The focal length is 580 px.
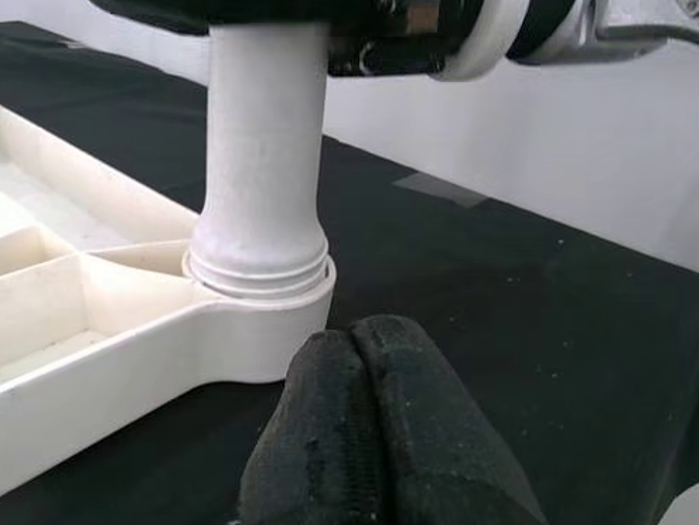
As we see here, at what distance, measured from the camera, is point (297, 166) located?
19.2 centimetres

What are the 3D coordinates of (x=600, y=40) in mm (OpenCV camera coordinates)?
(84, -74, 202)

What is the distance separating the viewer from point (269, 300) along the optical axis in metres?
0.205

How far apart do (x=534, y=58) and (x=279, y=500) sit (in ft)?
0.635

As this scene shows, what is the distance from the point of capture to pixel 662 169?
0.353 m

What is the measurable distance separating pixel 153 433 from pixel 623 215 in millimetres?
313

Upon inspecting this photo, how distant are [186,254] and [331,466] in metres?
0.167

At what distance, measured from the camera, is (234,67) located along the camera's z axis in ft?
0.558

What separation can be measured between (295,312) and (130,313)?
0.062 m

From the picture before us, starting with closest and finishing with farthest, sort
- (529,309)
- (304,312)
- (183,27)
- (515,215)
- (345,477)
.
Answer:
(345,477)
(183,27)
(304,312)
(529,309)
(515,215)

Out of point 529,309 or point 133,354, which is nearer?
point 133,354

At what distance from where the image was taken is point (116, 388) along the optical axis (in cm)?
18.4

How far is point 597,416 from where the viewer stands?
0.240m

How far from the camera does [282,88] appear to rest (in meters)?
0.174

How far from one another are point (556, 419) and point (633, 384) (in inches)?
2.09

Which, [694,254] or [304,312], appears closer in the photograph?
[304,312]

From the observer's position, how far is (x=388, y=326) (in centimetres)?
8.9

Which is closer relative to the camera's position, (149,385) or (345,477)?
(345,477)

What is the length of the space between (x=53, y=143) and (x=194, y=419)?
0.200 m

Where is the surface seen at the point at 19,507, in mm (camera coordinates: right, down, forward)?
(-97, 72, 160)

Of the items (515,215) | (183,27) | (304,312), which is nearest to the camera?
(183,27)

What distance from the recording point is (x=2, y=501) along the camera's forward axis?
160 millimetres

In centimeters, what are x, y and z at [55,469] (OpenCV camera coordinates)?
(-9.2, 6.5, 17.2)
